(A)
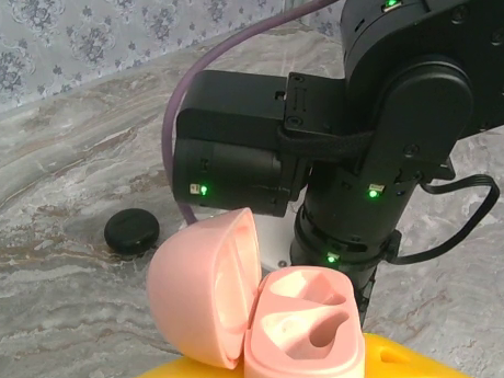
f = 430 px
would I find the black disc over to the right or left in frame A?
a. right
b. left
b.
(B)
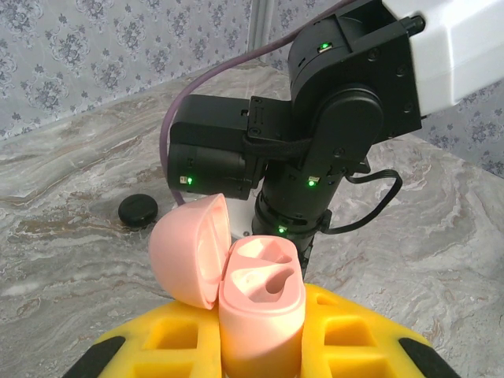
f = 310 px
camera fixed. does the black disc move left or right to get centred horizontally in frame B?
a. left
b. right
b.
